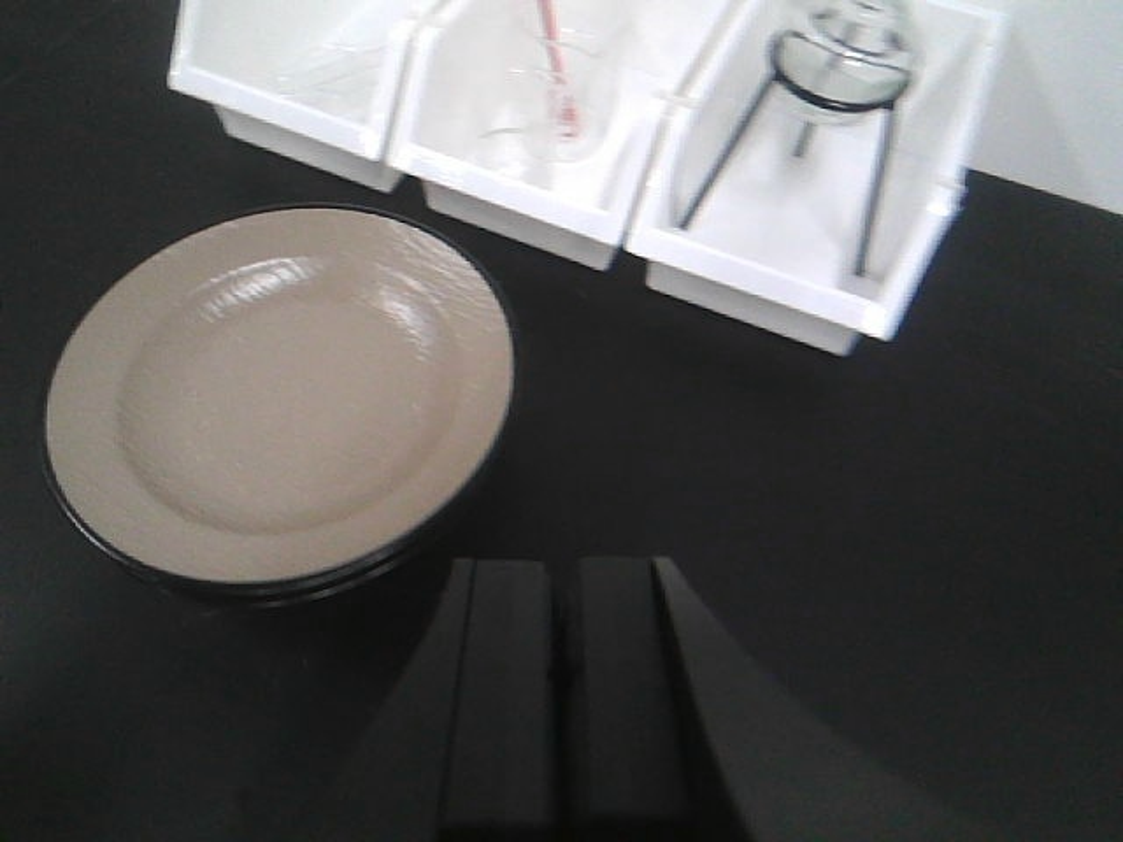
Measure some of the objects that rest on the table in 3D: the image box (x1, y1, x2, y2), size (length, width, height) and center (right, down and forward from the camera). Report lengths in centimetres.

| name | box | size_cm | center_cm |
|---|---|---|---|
| beige plate | [46, 209, 512, 586] | [21.1, 20.9, 7.2] | [-13.4, -0.5, 45.4] |

